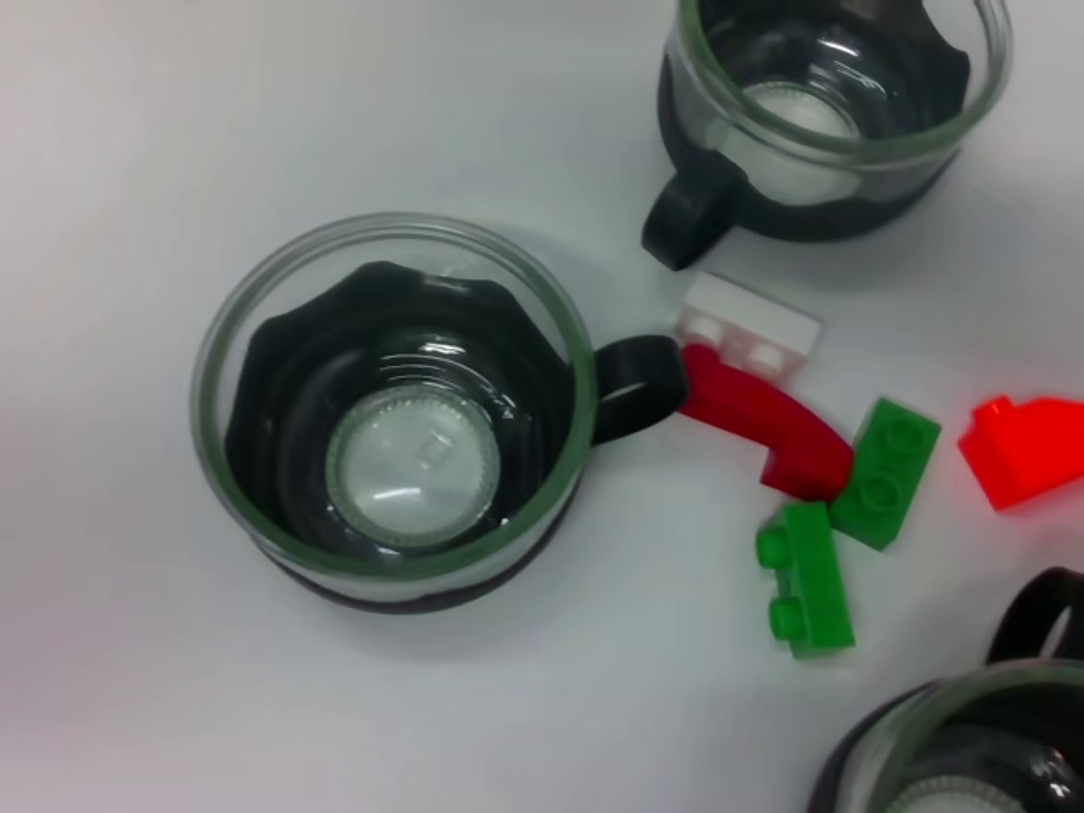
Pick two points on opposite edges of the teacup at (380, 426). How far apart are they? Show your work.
Real span: about 7.8 cm
Edge pixels: (262, 550), (537, 265)
Span in the image = sqrt((537 - 262)^2 + (550 - 265)^2) = 396 px
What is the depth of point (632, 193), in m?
0.273
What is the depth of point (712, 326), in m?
0.245
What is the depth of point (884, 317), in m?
0.263
